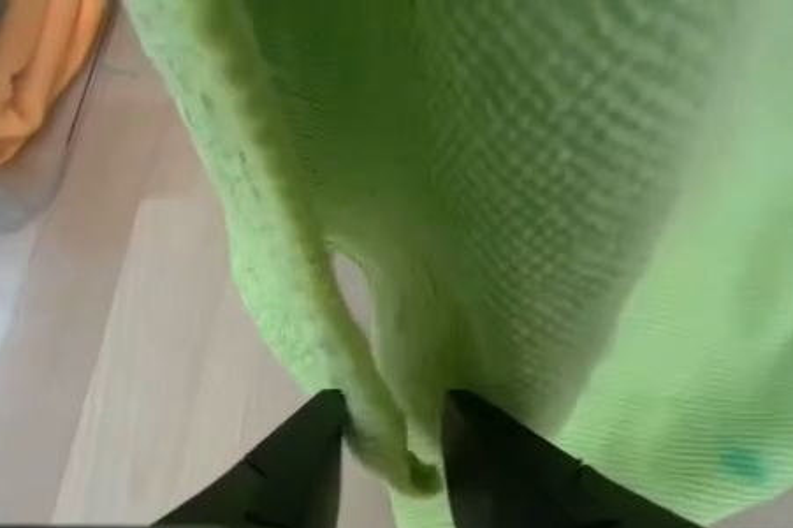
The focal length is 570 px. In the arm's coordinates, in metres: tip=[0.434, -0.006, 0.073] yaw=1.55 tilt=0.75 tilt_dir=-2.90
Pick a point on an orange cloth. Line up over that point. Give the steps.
Orange cloth: pixel (50, 27)
Where the gripper would land: (394, 422)
Error right in the picture ≈ -0.154 m
Error up in the picture ≈ 0.192 m
Picture right, in the arm's axes = (cos(yaw), sin(yaw)) = (cos(1.55), sin(1.55)) = (0.021, 1.000)
Picture up, in the arm's axes = (-sin(yaw), cos(yaw)) = (-1.000, 0.021)
Move = error right × picture right + error up × picture up = -0.154 × (0.021, 1.000) + 0.192 × (-1.000, 0.021) = (-0.195, -0.150) m
Goal = tip + move = (0.434, -0.006) + (-0.195, -0.150) = (0.239, -0.156) m
Length of the move = √((-0.195)² + (-0.150)²) = 0.246 m
Lined up to begin with (within 0.02 m)? 0.246 ≥ 0.02, so no
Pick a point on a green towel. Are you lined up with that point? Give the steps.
Green towel: pixel (574, 164)
Where the gripper would land: (394, 422)
Error right in the picture ≈ 0.032 m
Error up in the picture ≈ 0.028 m
Picture right, in the arm's axes = (cos(yaw), sin(yaw)) = (cos(1.55), sin(1.55)) = (0.021, 1.000)
Picture up, in the arm's axes = (-sin(yaw), cos(yaw)) = (-1.000, 0.021)
Move = error right × picture right + error up × picture up = 0.032 × (0.021, 1.000) + 0.028 × (-1.000, 0.021) = (-0.027, 0.033) m
Goal = tip + move = (0.434, -0.006) + (-0.027, 0.033) = (0.407, 0.027) m
Length of the move = √((-0.027)² + 0.033²) = 0.043 m
Lined up (within 0.02 m)? 0.043 ≥ 0.02, so no
